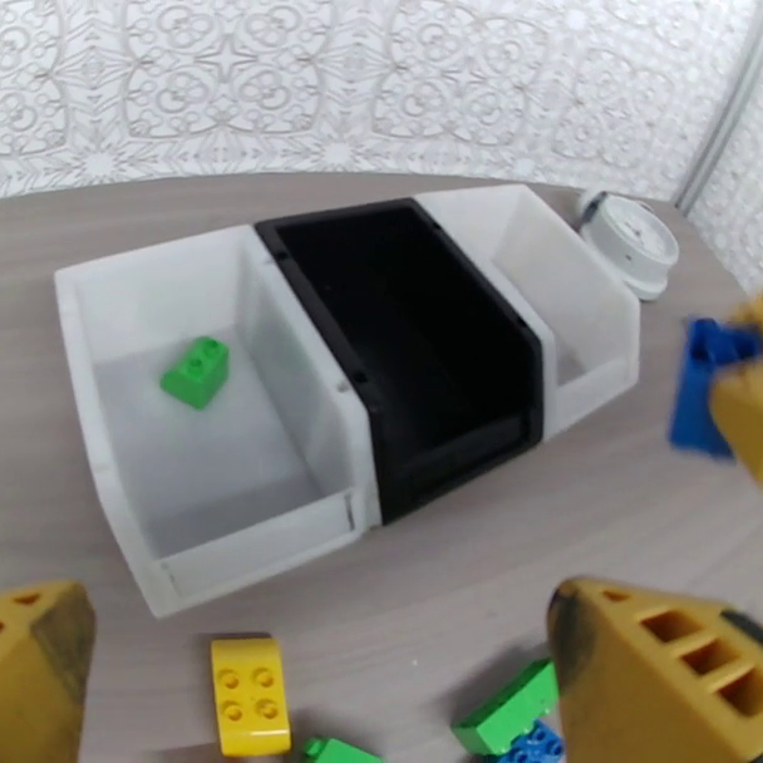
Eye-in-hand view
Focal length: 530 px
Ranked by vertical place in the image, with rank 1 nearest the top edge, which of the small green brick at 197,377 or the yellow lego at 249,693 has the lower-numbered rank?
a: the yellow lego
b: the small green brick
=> b
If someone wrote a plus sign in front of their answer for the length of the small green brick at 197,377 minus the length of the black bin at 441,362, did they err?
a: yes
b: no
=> a
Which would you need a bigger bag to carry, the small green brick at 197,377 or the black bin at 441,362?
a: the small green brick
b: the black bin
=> b
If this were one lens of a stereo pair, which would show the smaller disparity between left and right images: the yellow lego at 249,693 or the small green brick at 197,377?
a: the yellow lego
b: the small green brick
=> b
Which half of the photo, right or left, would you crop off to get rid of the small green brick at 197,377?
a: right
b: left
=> b
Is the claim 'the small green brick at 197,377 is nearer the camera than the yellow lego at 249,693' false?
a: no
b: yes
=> b
